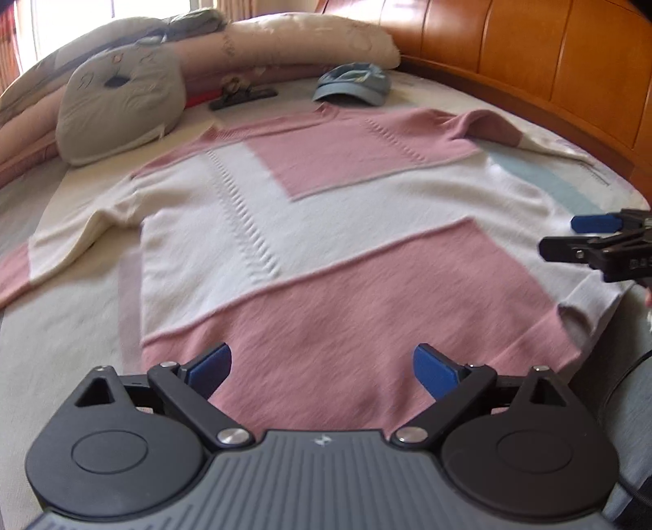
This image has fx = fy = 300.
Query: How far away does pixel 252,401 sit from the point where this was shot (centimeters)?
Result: ~15.4 cm.
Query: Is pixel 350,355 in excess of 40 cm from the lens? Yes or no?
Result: No.
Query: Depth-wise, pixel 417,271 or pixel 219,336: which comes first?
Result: Pixel 219,336.
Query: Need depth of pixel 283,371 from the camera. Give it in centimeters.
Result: ~16.8 cm.
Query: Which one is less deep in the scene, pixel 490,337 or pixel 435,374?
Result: Pixel 435,374.
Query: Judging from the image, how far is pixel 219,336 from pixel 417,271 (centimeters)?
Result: ~14.7 cm.
